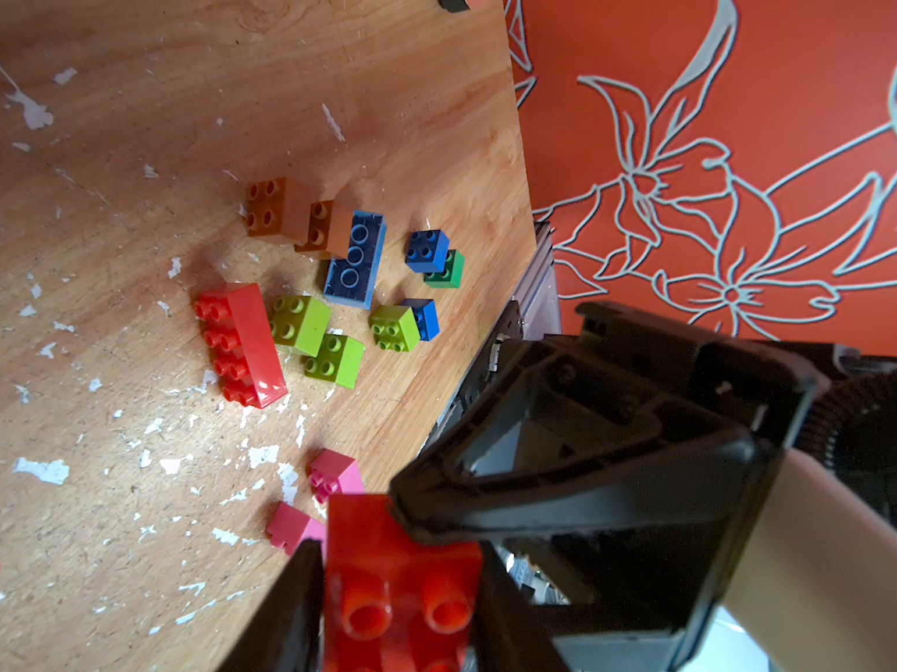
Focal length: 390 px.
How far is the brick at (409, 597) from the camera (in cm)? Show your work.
Actual size ≈ 3.0 cm
Edges: (325, 594), (476, 600)
Size in the image = sqrt((476 - 325)^2 + (600 - 594)^2) = 151 px
Distance = focal length * actual size / size in the image = 390 * 3.0 / 151 = 7.7 cm
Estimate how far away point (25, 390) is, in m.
0.162
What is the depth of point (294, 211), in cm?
22.7
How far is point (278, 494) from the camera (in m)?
0.271
